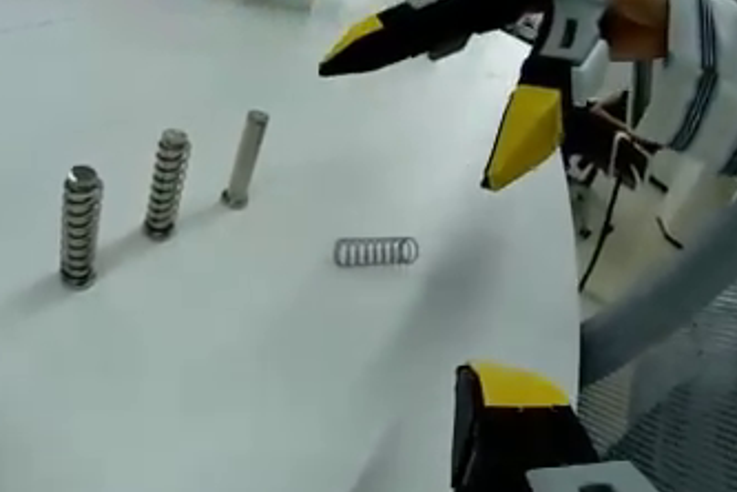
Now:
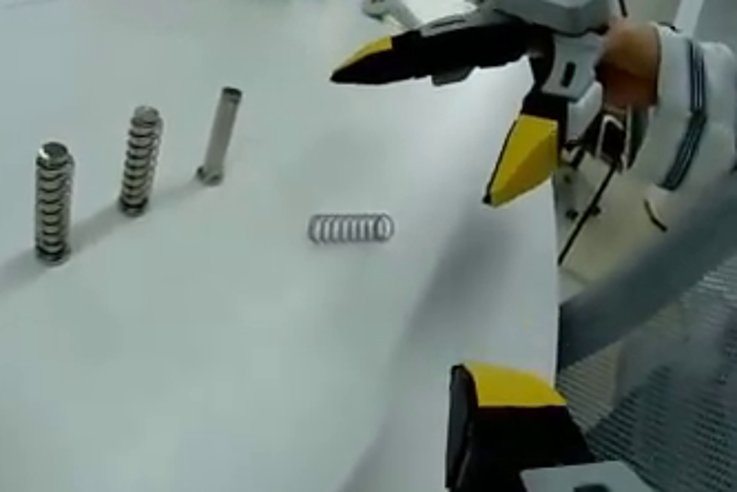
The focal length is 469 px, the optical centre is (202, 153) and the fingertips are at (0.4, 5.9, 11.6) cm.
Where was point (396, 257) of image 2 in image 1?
[419, 278]
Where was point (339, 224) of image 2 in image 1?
[365, 248]
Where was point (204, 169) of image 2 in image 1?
[229, 193]
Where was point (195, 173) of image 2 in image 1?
[220, 197]
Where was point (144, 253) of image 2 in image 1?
[169, 277]
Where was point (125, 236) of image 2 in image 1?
[150, 260]
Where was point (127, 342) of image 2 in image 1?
[153, 367]
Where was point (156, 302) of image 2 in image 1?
[182, 327]
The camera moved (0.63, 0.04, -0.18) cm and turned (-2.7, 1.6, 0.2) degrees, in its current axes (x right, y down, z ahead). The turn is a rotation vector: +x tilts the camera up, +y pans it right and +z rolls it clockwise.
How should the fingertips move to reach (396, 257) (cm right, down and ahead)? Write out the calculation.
Same point in image 1: (419, 278)
Lens distortion: too large to triangulate
Estimated depth: about 25.3 cm
Right of the camera: about 11.4 cm
Down from the camera: about 6.1 cm
From the fingertips = (right, down, depth) - fingertips = (11.4, 6.1, 25.3) - (0.4, 5.9, 11.6) = (11.0, 0.2, 13.7) cm
Between the fingers? no
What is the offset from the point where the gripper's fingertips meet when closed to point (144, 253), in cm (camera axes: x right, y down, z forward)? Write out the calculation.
Same point in image 1: (169, 277)
Lens distortion: small
Corrected for the turn = (169, 277) rotated by (2.7, -1.6, -0.2) degrees = (157, 254)
Parallax in x = 157 - 144 = 13 px
Pixels from centre = 157 - 202 = -45 px
Depth = (focal length * move right - pixels from centre * move ahead) / parallax = (469 * 0.63 - (-45) * (-0.18)) / 13 = (295.47 - 8.1) / 13 = 287.37 / 13 = 22.1 cm
Right of the camera = (x - centre x) * depth / focal length = (144 - 202) * 22.1 / 469 = -2.7 cm
Down from the camera = (y - centre y) * depth / focal length = (253 - 153) * 22.1 / 469 = 4.7 cm
From the fingertips = (right, down, depth) - fingertips = (-2.7, 4.7, 22.1) - (0.4, 5.9, 11.6) = (-3.1, -1.2, 10.5) cm
Between the fingers? no
